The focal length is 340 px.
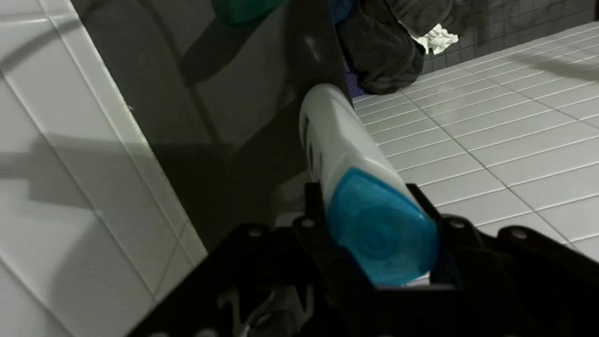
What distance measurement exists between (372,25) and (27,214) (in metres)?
1.11

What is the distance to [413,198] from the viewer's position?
0.15m

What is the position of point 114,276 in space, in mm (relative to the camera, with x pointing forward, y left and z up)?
(267, 144, -84)

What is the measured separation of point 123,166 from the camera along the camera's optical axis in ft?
1.05

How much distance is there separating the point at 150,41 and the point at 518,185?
0.62 metres

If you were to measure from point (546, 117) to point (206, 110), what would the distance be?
2.593ft

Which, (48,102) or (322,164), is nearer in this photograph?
(322,164)

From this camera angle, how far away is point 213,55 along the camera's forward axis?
0.32 m

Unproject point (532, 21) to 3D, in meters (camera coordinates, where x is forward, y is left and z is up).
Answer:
(1.285, -0.871, 0.552)

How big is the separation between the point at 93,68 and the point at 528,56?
1318 millimetres

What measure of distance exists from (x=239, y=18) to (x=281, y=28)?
0.14 meters

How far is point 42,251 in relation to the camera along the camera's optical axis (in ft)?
0.69

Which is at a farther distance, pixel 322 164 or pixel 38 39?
pixel 38 39

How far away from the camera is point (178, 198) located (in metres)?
0.40

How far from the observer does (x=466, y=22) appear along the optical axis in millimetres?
1277

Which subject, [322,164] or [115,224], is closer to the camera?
[322,164]

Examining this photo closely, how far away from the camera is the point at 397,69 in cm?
116.2

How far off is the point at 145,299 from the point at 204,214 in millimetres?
127

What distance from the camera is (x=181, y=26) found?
30.8 cm

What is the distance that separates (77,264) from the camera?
0.23m

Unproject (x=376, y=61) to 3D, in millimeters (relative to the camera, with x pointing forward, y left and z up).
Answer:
(1157, -256, 361)

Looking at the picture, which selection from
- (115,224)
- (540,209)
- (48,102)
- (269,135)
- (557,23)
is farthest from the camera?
(557,23)

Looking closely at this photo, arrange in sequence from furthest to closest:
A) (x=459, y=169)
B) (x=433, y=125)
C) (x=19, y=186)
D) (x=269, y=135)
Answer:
(x=433, y=125) > (x=459, y=169) > (x=269, y=135) > (x=19, y=186)
